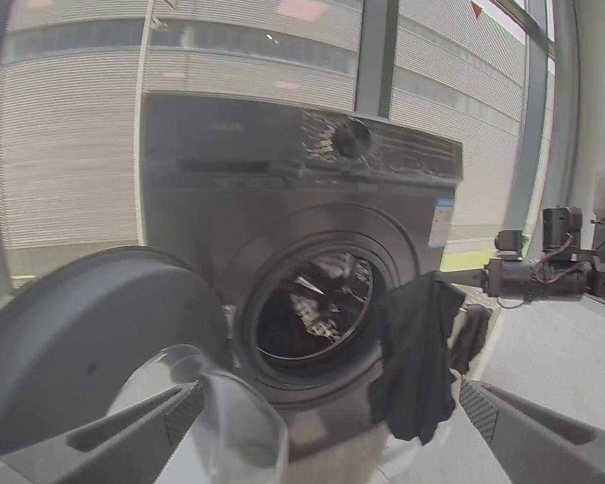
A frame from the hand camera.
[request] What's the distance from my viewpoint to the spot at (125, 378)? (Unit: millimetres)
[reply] 147 mm from the camera.
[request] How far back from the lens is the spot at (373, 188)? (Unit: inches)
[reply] Roughly 17.6 in from the viewpoint.
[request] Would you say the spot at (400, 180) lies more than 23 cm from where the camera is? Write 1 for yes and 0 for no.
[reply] 1
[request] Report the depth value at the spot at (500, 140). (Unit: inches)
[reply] About 57.0 in.
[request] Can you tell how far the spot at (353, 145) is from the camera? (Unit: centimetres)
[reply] It's 40.6 cm away.
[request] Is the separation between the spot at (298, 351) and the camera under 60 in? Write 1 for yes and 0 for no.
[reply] 1
